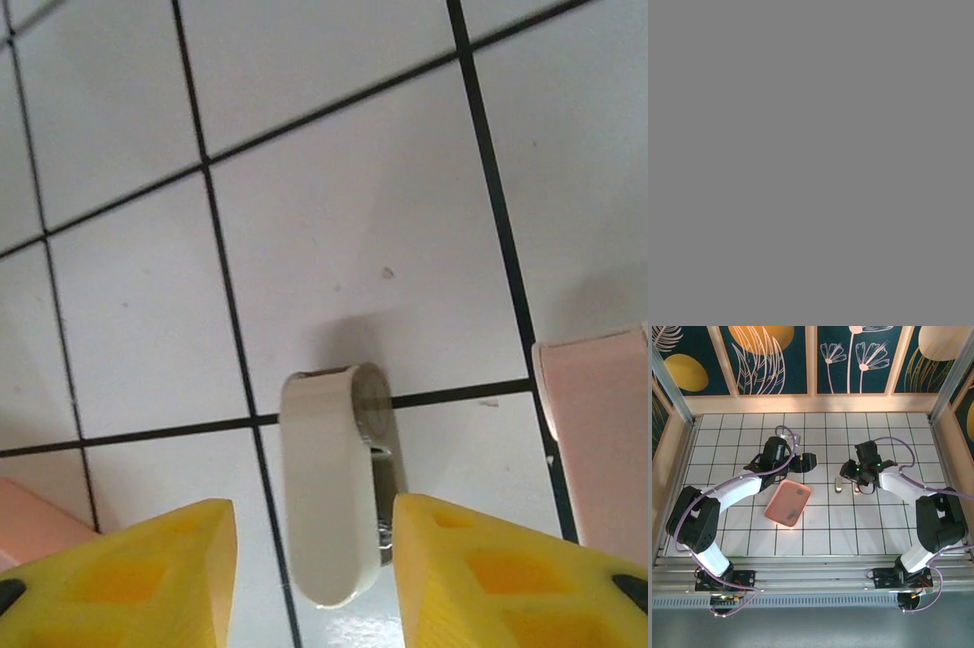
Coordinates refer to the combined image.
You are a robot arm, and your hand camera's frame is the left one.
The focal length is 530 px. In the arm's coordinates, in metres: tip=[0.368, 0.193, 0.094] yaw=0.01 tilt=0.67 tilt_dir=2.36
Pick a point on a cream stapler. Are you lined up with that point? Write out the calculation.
Cream stapler: at (329, 453)
Spot straight below the gripper: (442, 436)
Offset right in the picture ≈ -0.022 m
Offset up in the picture ≈ 0.000 m
Picture right, in the arm's axes = (cos(yaw), sin(yaw)) = (cos(0.01), sin(0.01)) = (1.000, 0.010)
Picture up, in the arm's axes = (-sin(yaw), cos(yaw)) = (-0.010, 1.000)
Move = offset right × picture right + offset up × picture up = -0.022 × (1.000, 0.010) + 0.000 × (-0.010, 1.000) = (-0.022, 0.000) m
New position = tip + move = (0.368, 0.193) + (-0.022, 0.000) = (0.346, 0.193) m
Length of the move = √((-0.022)² + 0.000²) = 0.022 m
Lined up (within 0.02 m)? 0.022 ≥ 0.02, so no
